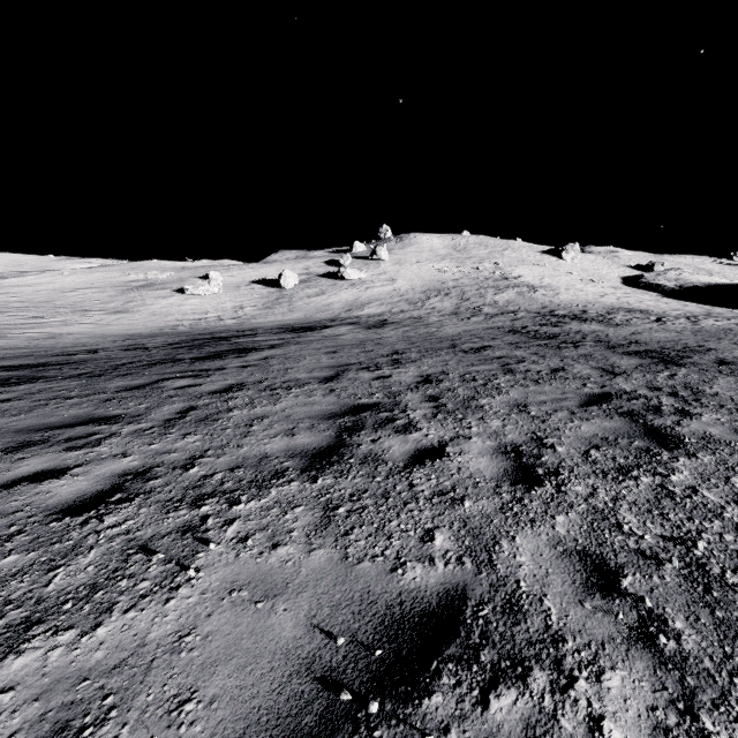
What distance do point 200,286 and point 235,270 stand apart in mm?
14080

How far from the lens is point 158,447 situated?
15.0 ft

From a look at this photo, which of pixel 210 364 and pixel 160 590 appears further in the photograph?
pixel 210 364

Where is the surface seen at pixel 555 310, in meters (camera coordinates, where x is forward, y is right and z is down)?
(26.19, 13.22, -4.13)

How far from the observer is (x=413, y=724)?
158 centimetres

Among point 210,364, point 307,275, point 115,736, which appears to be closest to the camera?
point 115,736

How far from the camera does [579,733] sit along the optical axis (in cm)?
154

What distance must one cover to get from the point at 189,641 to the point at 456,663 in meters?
1.40

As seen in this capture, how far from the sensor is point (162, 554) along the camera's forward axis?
261cm

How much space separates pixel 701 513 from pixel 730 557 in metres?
0.56

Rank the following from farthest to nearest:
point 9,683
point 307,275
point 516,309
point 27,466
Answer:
point 307,275
point 516,309
point 27,466
point 9,683

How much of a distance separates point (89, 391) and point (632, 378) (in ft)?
36.6

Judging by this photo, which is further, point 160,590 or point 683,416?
point 683,416

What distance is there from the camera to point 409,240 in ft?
246

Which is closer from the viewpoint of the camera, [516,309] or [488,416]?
[488,416]

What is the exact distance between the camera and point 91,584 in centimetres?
239

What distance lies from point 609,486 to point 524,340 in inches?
432

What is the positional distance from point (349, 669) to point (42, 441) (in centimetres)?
517

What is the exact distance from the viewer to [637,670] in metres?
1.79

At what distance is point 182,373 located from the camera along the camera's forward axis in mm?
9375

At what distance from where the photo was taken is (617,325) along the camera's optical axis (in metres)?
17.8

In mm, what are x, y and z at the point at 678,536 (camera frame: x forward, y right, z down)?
(2744, 2303, 1248)

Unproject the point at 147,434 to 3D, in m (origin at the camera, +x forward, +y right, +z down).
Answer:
(5.03, -3.02, 0.89)
